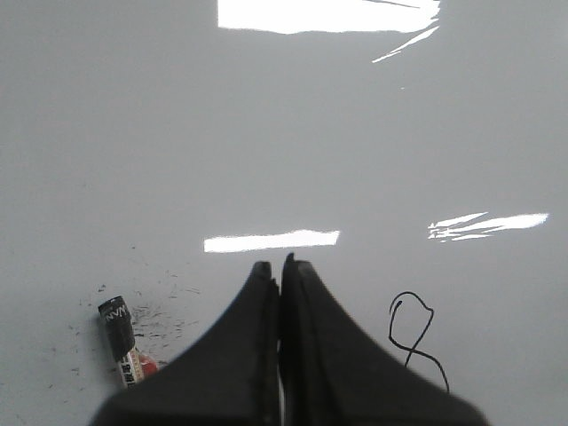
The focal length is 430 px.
Depth comparison of pixel column 126, row 274 and pixel column 343, row 122: the farther is pixel column 343, row 122.
Measured from the camera, pixel column 165, row 149 is 41.1 cm away.
The segment joining pixel column 256, row 19 and pixel column 126, row 274 has a length of 28.3 cm.
